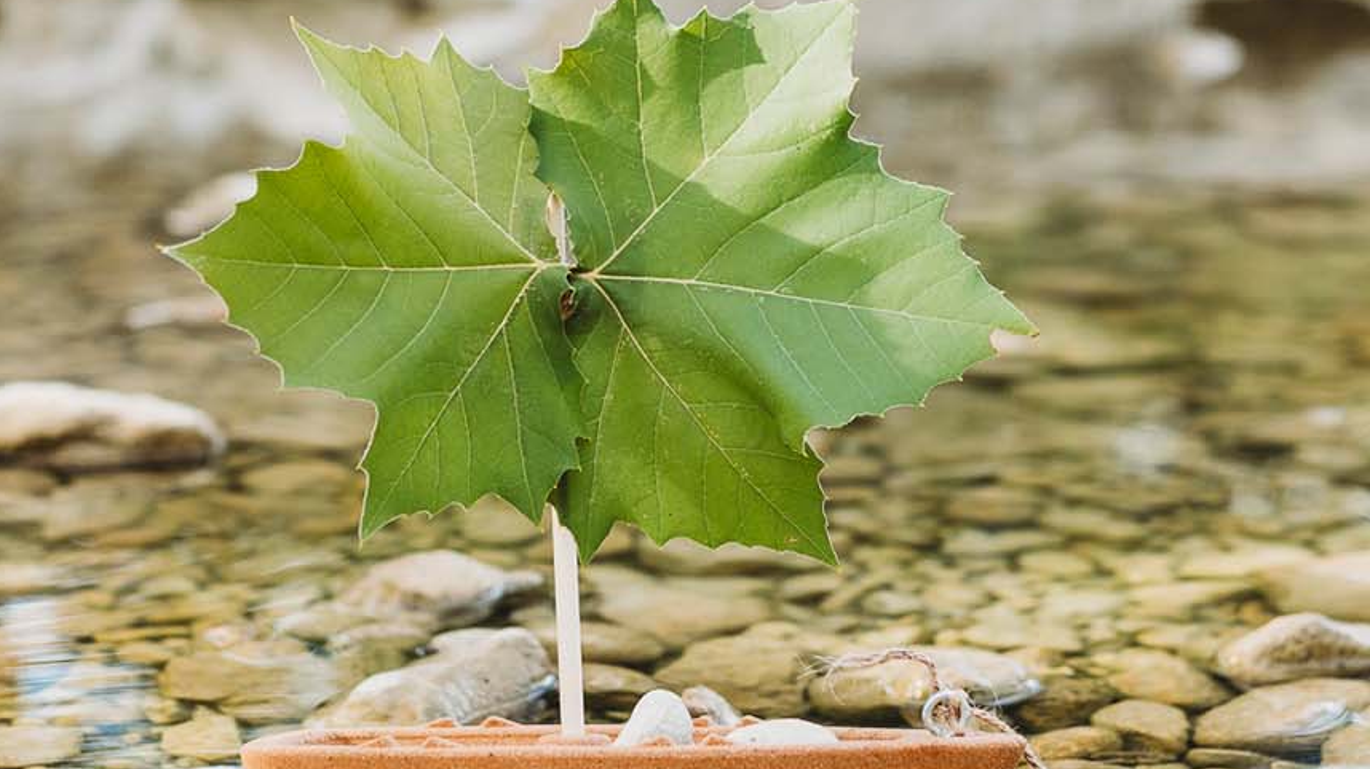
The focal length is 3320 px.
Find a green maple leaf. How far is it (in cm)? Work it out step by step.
Location: (650, 281)
Edge pixels: (178, 249), (1008, 300)
Size in pixels = √((1008 - 178)² + (300 - 249)²) = 832 px
Actual size ≈ 24.7 cm
Distance = focal length · actual size / size in pixels = 3320 · 24.7 / 832 = 98.6 cm
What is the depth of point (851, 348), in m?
0.981
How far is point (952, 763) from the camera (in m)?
0.968
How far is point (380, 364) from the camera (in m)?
0.985
